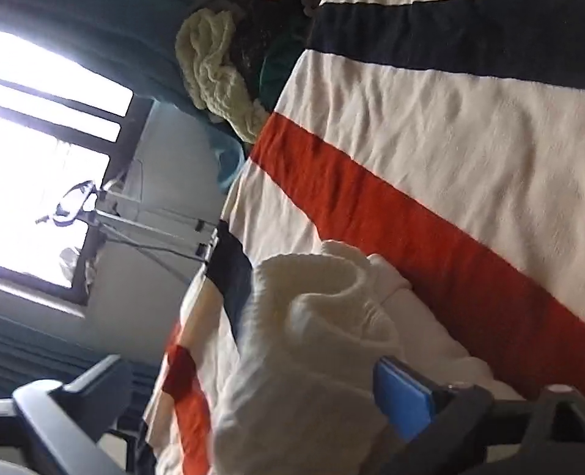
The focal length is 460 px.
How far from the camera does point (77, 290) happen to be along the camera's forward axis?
1.979 meters

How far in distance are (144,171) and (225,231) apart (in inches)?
49.07

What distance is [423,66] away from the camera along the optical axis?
0.413 metres

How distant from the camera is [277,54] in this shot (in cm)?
133.0

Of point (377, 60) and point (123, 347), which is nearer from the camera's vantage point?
point (377, 60)

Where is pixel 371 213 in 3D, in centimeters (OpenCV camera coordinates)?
(7.0, -2.2, 40.0)

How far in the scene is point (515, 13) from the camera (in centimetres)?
30.1

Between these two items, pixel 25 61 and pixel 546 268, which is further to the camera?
pixel 25 61

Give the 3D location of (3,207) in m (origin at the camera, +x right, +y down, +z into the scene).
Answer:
(-1.388, -0.160, 1.882)

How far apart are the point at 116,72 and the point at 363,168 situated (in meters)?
1.531

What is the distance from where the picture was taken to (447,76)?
36.9 cm

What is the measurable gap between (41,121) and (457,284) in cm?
206.7

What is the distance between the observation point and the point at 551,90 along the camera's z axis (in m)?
0.252

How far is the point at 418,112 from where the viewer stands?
0.392 meters

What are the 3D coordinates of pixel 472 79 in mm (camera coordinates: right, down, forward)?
(146, -128, 332)

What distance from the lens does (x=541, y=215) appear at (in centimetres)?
23.1

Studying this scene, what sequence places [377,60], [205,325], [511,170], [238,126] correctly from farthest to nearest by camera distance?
[238,126]
[205,325]
[377,60]
[511,170]

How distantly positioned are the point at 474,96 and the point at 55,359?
2174 mm

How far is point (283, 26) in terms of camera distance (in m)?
1.341

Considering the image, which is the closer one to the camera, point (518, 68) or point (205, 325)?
point (518, 68)

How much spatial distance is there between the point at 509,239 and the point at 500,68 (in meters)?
0.143

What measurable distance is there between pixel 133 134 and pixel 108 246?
0.522m

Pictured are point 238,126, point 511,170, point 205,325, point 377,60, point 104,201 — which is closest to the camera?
point 511,170
